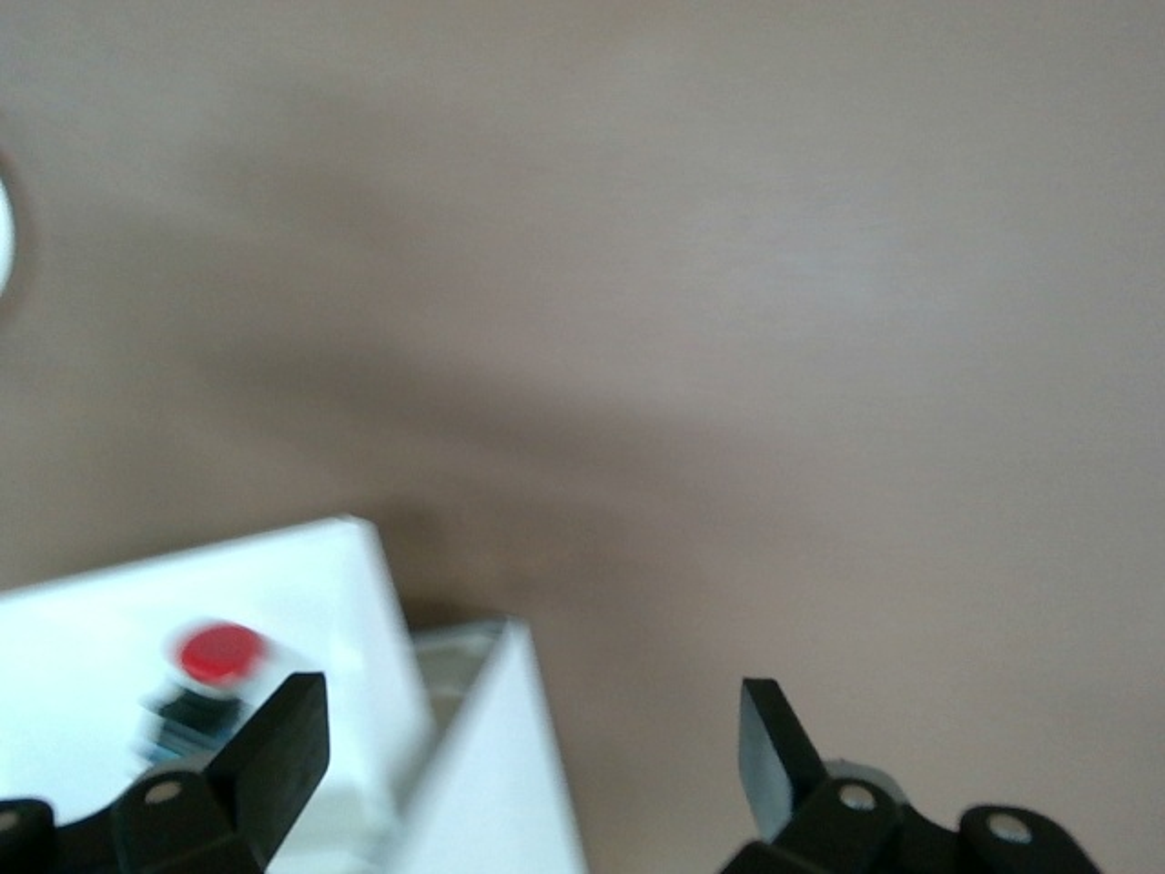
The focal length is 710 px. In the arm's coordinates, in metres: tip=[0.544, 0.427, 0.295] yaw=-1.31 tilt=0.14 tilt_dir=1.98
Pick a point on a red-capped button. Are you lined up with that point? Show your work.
Red-capped button: pixel (221, 654)
Where the gripper would land: (627, 470)
Offset right in the picture: about -0.182 m
Offset up in the picture: about -0.062 m
Picture right, in the arm's axes = (cos(yaw), sin(yaw)) = (cos(-1.31), sin(-1.31)) = (0.258, -0.966)
Picture up, in the arm's axes = (-sin(yaw), cos(yaw)) = (0.966, 0.258)
Move = offset right * picture right + offset up * picture up = -0.182 * (0.258, -0.966) + (-0.062) * (0.966, 0.258) = (-0.107, 0.160) m
Target = tip + move = (0.544, 0.427) + (-0.107, 0.160) = (0.437, 0.587) m
Length of the move = sqrt((-0.107)^2 + 0.160^2) = 0.192 m
Lined up (within 0.02 m)? 0.192 >= 0.02, so no
